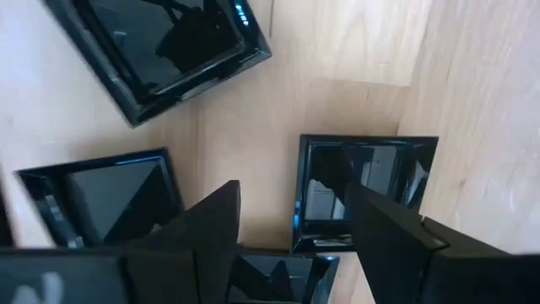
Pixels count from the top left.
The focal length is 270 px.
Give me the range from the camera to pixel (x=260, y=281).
12.5 cm
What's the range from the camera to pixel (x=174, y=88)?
9.1 cm
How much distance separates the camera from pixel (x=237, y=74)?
9.9 cm
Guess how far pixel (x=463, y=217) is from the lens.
11.9 cm
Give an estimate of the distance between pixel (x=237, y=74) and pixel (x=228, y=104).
1.1 cm
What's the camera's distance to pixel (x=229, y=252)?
8.8 cm
